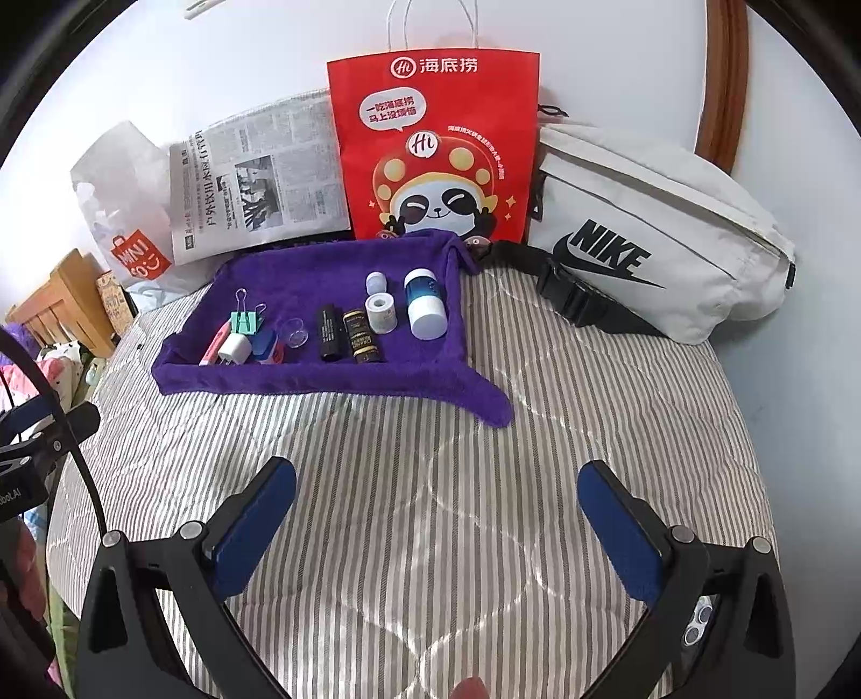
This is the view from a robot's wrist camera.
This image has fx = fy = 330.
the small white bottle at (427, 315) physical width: 0.03 m
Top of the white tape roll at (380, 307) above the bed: 0.04 m
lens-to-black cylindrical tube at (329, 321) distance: 0.33 m
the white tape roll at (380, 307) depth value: 0.32 m
